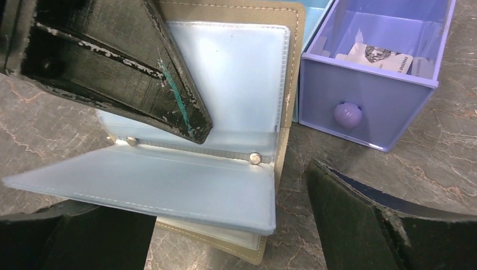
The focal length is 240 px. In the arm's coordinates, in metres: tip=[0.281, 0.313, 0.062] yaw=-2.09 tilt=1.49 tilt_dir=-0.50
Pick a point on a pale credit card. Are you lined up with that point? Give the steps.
Pale credit card: pixel (378, 57)
Going straight down, the gripper lands at: (234, 163)
Gap right in the image: about 0.130 m
Gap up in the image: about 0.121 m
Image right, in the arm's axes = (cos(yaw), sin(yaw)) = (cos(-2.09), sin(-2.09)) = (-0.496, -0.868)
Image up, in the arm's axes = (-sin(yaw), cos(yaw)) = (0.868, -0.496)
Move = gap right * image right + gap up * image up = 0.130 * (-0.496, -0.868) + 0.121 * (0.868, -0.496) = (0.041, -0.173) m
Target = tip + move = (0.281, 0.313) + (0.041, -0.173) = (0.322, 0.140) m
Distance to move = sqrt(0.041^2 + (-0.173)^2) = 0.178 m
Lined up (within 0.02 m)? 0.178 >= 0.02, so no
